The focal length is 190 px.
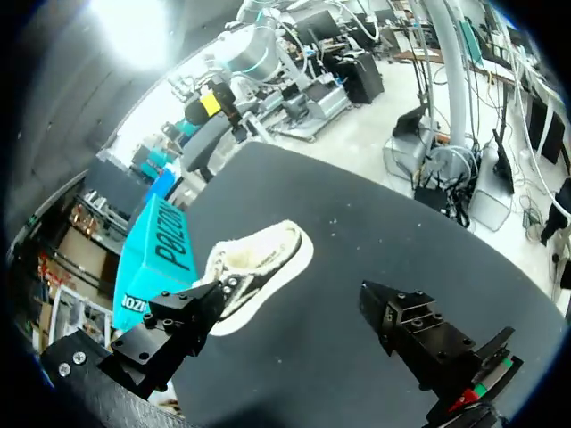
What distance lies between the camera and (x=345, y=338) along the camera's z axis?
0.669 feet

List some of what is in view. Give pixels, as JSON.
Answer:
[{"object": "shoe", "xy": [260, 266]}]

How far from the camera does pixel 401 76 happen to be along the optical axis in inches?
68.87

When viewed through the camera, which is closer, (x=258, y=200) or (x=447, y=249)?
(x=447, y=249)

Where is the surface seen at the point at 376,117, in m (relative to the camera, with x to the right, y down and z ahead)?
(0.851, -1.011, 1.532)

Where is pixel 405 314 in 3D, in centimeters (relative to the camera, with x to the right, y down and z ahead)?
(4.7, 3.9, 6.0)

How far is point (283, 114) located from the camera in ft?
8.325

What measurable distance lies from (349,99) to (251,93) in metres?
2.489

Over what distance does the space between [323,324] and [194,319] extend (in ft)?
0.690

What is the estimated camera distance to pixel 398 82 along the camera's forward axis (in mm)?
1706

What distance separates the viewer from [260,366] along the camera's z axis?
0.757 feet

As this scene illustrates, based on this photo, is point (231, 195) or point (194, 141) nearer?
point (231, 195)

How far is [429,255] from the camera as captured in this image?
0.201 meters

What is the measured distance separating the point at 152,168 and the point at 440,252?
2.065 metres

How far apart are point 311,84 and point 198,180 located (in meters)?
1.479

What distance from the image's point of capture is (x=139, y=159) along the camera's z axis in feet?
4.327

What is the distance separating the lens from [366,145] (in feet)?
4.579

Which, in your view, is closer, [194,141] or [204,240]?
[204,240]
